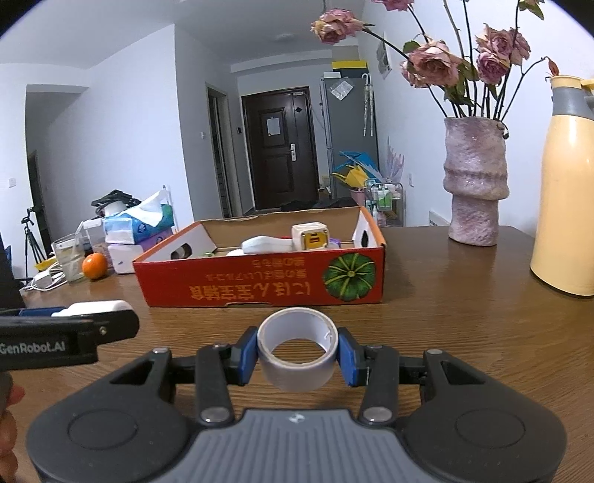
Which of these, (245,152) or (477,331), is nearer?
(477,331)

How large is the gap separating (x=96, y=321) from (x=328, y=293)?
240 millimetres

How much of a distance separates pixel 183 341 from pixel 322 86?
300.2cm

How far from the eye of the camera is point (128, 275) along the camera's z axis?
1.601 ft

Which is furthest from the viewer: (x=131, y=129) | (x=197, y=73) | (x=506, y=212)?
(x=197, y=73)

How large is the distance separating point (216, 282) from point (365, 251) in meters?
0.176

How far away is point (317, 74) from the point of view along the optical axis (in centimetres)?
375.4

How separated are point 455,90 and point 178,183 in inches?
108.29

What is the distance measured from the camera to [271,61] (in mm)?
3557

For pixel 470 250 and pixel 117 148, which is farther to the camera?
pixel 117 148

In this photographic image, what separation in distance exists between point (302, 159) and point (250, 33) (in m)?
2.310

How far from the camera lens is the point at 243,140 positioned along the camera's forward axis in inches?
167.86

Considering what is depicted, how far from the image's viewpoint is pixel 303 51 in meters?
3.424

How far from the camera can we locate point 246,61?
11.693 feet

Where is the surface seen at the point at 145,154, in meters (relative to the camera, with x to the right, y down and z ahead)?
(-1.619, -1.207, 2.435)

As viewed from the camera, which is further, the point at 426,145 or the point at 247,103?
the point at 247,103

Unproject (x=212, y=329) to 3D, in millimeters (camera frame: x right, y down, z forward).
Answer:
(-97, 69, 296)

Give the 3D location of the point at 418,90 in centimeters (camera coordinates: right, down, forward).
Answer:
(67.3, -99.0, 120.4)

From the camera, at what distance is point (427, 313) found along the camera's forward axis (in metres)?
0.280

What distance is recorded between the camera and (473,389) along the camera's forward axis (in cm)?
5.9

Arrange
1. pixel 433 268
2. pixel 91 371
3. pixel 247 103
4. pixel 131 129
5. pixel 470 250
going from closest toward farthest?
1. pixel 91 371
2. pixel 433 268
3. pixel 470 250
4. pixel 131 129
5. pixel 247 103

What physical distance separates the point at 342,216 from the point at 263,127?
443.7 centimetres

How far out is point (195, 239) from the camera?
49.3cm
